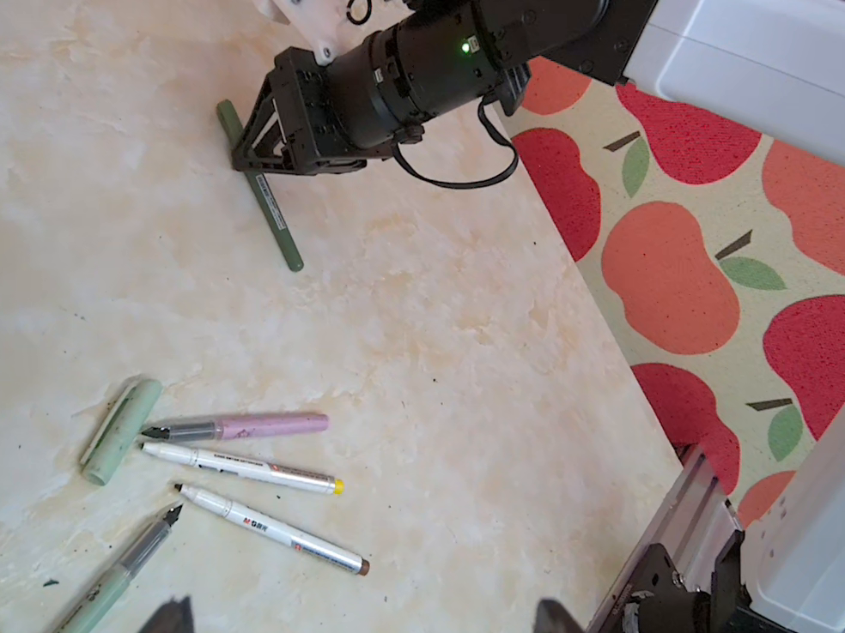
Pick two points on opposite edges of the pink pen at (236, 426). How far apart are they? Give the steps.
Actual span ≈ 11.8 cm
Endpoints: (144, 431), (329, 422)
Span in the image = √((329 − 144)² + (431 − 422)²) = 185 px
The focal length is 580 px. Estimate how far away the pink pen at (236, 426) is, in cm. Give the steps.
Depth = focal length × actual span / span in the image = 580 × 11.8 / 185 = 37.0 cm
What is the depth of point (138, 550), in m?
0.285
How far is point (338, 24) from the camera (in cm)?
38.4
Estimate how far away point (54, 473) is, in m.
0.284
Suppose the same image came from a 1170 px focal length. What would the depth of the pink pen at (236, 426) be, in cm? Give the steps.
Depth = focal length × actual span / span in the image = 1170 × 11.8 / 185 = 74.6 cm
